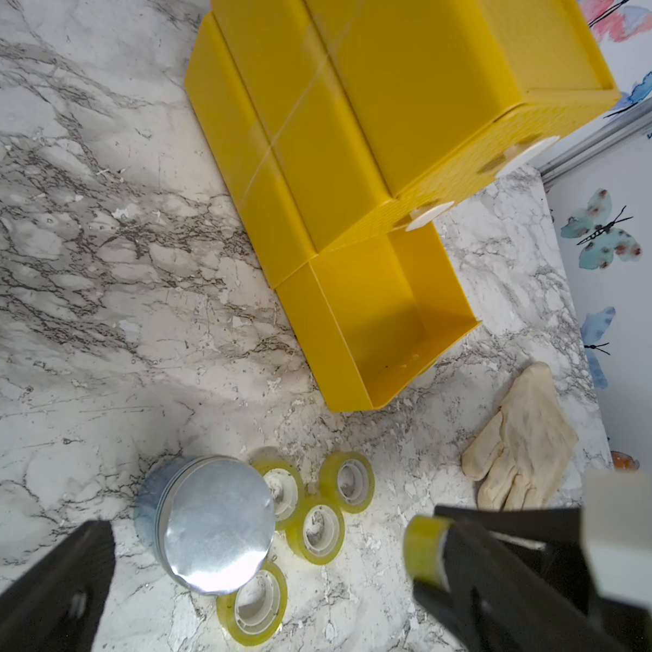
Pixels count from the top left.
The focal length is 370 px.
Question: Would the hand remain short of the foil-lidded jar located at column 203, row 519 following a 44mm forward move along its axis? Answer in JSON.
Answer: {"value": true}

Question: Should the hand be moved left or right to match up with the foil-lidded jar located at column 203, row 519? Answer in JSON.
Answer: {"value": "left"}

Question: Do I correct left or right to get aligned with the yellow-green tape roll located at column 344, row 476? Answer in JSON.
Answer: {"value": "right"}

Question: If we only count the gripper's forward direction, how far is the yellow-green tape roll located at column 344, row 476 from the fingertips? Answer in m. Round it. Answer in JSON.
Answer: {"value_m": 0.18}

